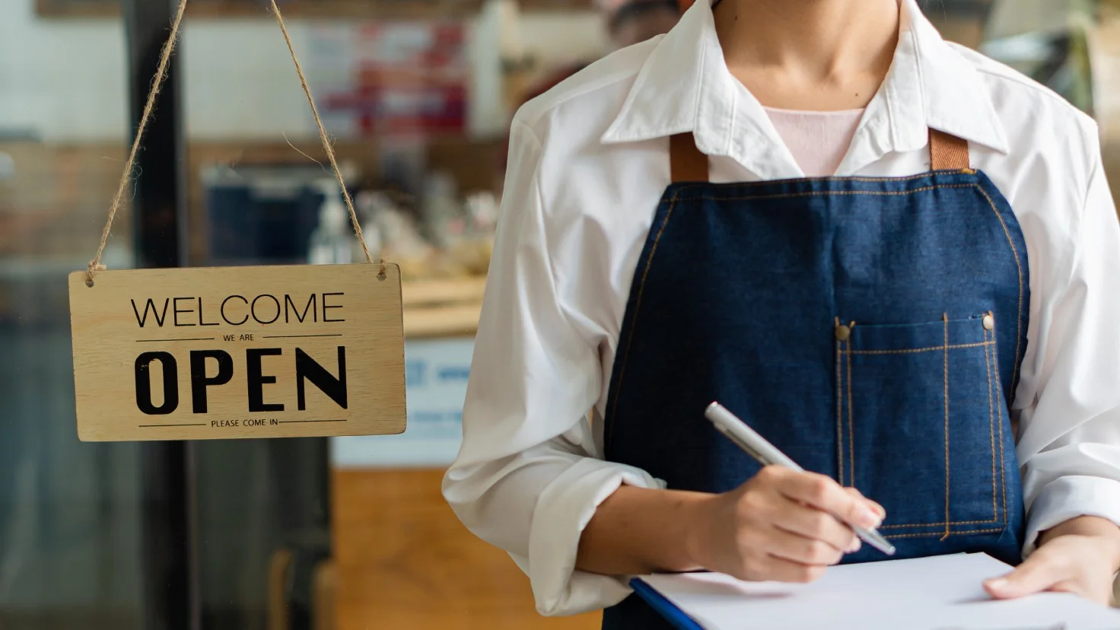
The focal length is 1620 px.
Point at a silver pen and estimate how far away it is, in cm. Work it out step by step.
Position in the image: (777, 459)
Endpoints: (708, 407), (894, 553)
Size in pixels = √((894 − 708)² + (553 − 407)²) = 236 px
Real size ≈ 13.6 cm
Depth = focal length × real size / size in pixels = 1620 × 13.6 / 236 = 93.4 cm
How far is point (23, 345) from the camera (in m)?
1.419
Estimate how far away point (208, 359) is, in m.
1.058
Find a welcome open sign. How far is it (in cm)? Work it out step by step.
Position in the image: (237, 352)
Endpoints: (76, 355), (402, 348)
Size in pixels = √((402 − 76)² + (355 − 348)²) = 326 px
Real size ≈ 21.3 cm
Depth = focal length × real size / size in pixels = 1620 × 21.3 / 326 = 105.8 cm
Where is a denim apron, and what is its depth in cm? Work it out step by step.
Position in the image: (835, 345)
Endpoints: (630, 305), (1013, 383)
Size in pixels = √((1013 − 630)² + (383 − 305)²) = 391 px
Real size ≈ 24.9 cm
Depth = focal length × real size / size in pixels = 1620 × 24.9 / 391 = 103.2 cm
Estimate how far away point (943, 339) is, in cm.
102.8
